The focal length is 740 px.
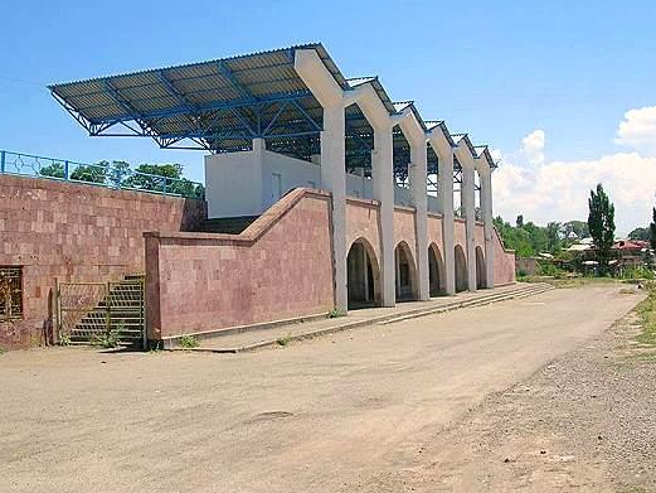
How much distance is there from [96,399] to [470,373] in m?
5.65

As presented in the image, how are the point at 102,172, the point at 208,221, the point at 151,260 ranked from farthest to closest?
the point at 208,221 → the point at 102,172 → the point at 151,260

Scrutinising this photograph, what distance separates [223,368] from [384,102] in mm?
17852

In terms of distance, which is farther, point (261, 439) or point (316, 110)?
point (316, 110)

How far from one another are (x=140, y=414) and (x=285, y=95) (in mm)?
18002

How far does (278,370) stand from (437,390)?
3.70 meters

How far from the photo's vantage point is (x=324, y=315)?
79.0 feet

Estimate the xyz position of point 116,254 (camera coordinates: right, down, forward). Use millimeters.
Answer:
(-5850, 208, 20587)

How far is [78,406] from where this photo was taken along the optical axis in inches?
400

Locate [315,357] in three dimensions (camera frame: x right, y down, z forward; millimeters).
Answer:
(-250, 2216, 14797)

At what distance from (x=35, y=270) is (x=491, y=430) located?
13600 mm

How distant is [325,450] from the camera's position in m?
7.14

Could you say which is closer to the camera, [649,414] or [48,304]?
[649,414]

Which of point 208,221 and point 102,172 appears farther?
point 208,221

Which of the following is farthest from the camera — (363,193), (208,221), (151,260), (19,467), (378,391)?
(363,193)

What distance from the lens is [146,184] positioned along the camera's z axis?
74.0 feet

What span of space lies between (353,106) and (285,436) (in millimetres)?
22601

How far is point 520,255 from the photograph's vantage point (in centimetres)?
7812

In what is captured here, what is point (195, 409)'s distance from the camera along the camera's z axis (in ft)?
31.7

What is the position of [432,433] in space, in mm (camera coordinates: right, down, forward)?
(1077, 1919, 7592)

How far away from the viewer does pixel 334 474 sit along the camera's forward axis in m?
6.27

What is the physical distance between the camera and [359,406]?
30.4 feet

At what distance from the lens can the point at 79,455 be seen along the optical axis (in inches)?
296
